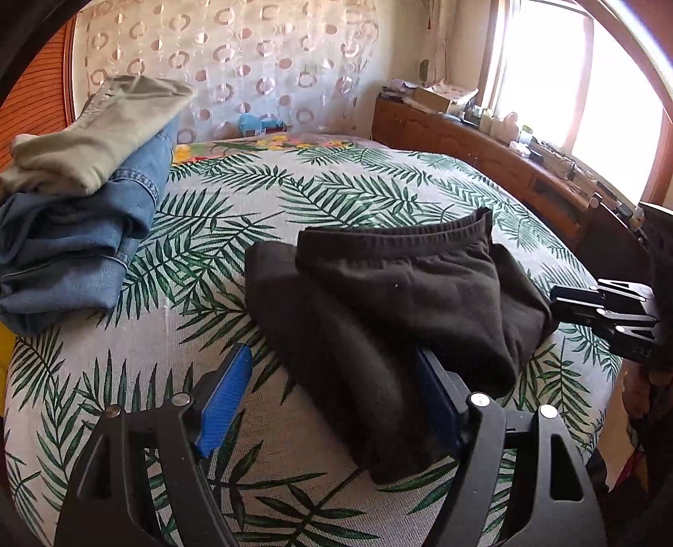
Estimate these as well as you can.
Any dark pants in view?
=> yes
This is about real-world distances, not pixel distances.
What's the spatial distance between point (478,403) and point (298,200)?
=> 214mm
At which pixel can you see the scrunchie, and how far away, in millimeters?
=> no scrunchie in this image
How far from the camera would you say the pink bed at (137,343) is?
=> not visible
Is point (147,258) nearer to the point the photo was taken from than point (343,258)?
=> no
